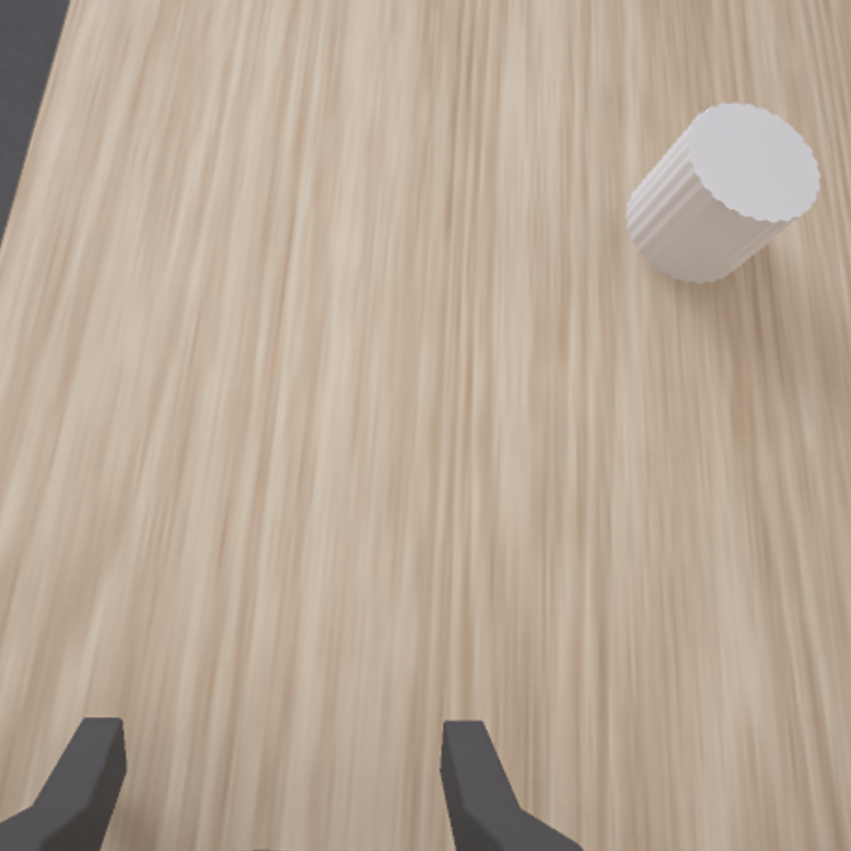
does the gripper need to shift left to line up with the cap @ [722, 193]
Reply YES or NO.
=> NO
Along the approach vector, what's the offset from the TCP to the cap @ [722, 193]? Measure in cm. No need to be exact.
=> ~8 centimetres
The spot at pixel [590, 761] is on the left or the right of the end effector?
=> right
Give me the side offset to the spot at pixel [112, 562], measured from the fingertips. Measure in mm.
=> 39 millimetres left
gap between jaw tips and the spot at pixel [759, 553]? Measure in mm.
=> ~130 millimetres
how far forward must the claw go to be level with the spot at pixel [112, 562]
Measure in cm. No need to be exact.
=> ~3 centimetres
